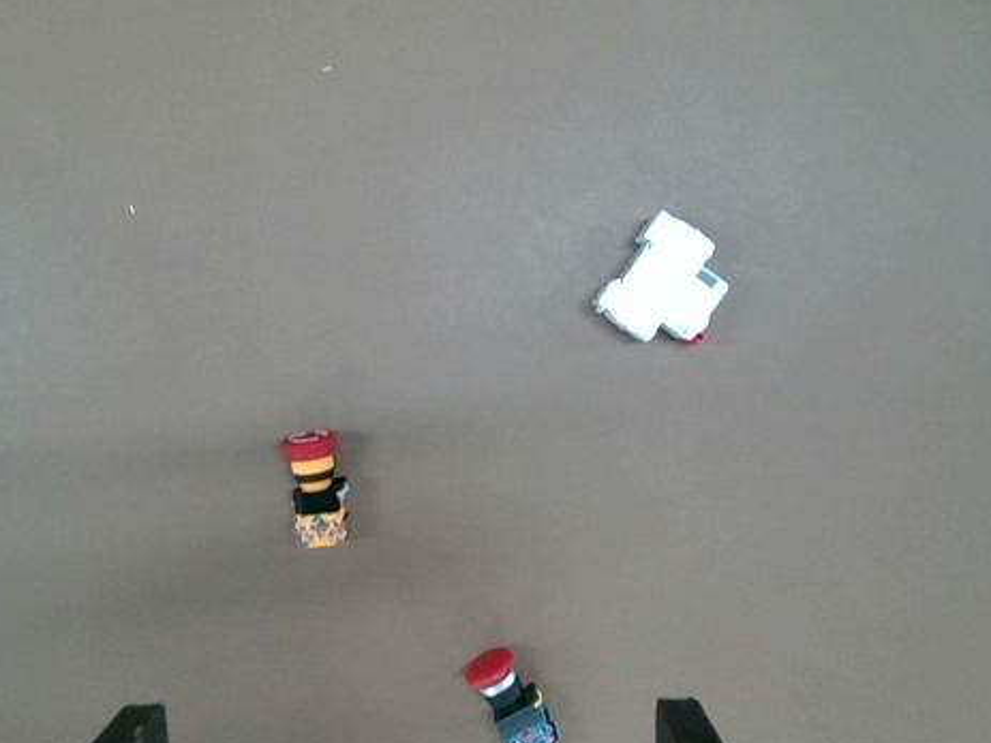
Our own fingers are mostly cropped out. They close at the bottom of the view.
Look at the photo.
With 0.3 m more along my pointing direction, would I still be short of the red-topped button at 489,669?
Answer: yes
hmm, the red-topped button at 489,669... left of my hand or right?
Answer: right
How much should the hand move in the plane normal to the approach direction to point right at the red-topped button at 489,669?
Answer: right: 0.030 m / down: 0.170 m
